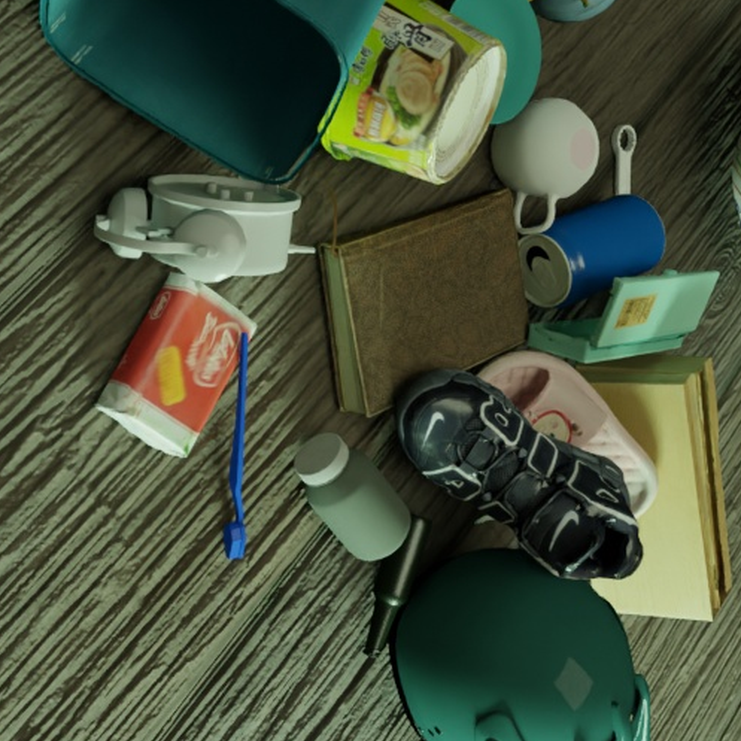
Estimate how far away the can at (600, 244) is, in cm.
127.0
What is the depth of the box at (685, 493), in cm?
132.0
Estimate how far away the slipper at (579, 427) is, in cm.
123.3
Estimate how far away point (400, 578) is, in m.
1.143
